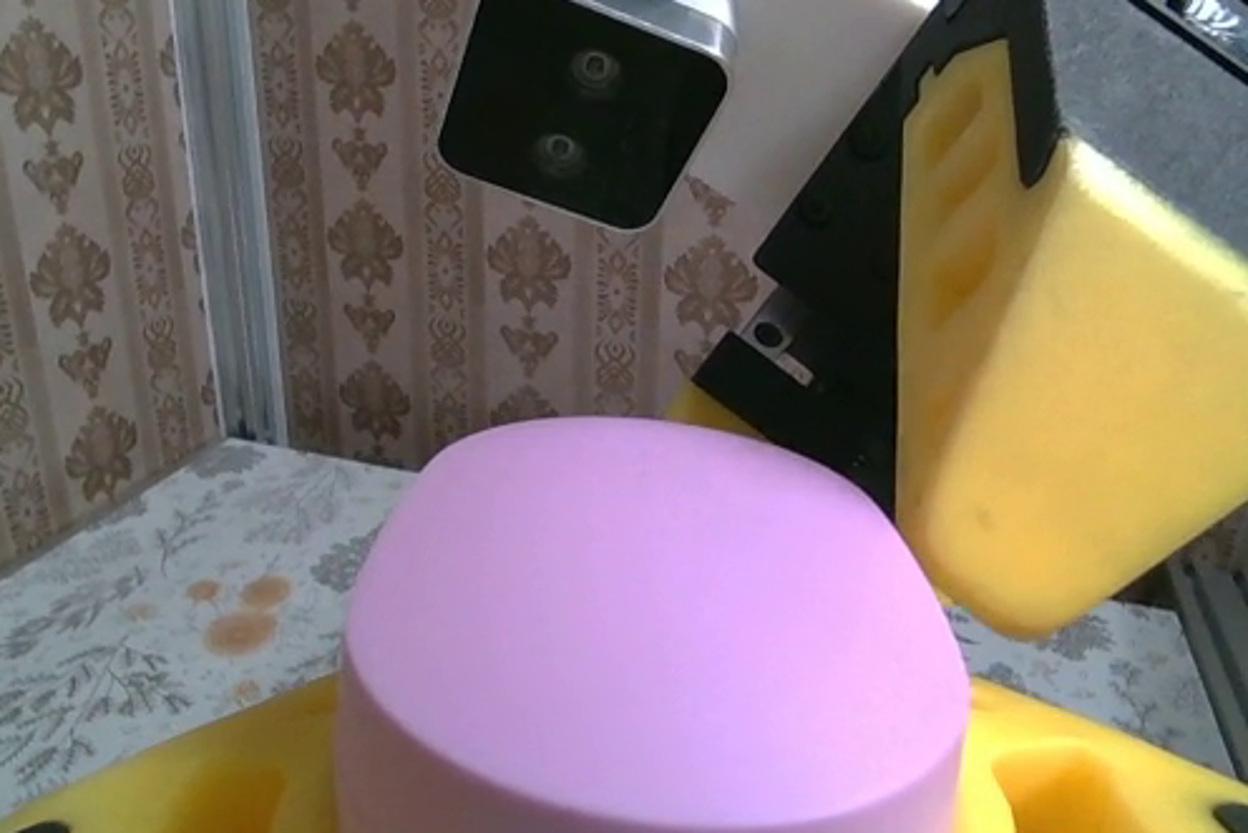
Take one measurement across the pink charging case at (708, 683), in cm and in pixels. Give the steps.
Actual size ≈ 3.6 cm
Edges: (340, 683), (967, 683)
Size in pixels = 967 - 340 = 627 px
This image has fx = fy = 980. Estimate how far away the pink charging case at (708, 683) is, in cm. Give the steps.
Distance from the camera = focal length · actual size / size in pixels = 980 · 3.6 / 627 = 5.6 cm
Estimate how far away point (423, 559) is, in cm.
6.2
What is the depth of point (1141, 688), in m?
0.54
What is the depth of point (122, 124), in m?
0.70
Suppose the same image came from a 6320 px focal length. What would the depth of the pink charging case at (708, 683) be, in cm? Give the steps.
Distance from the camera = focal length · actual size / size in pixels = 6320 · 3.6 / 627 = 36.3 cm
